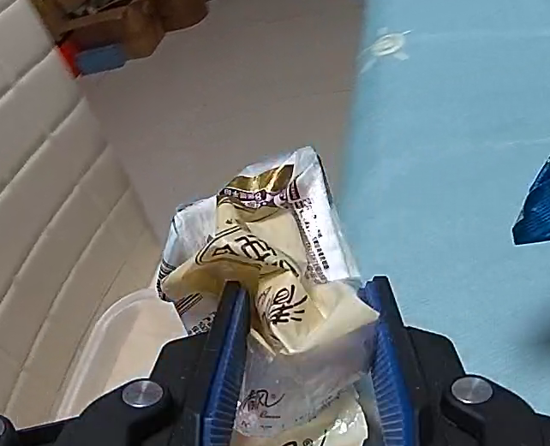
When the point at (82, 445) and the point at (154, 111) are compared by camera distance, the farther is the point at (154, 111).
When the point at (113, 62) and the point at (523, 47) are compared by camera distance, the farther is the point at (113, 62).
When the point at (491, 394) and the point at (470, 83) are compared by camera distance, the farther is the point at (470, 83).
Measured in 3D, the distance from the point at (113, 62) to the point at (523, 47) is 2092 mm.
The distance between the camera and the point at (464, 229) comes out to 223 mm.
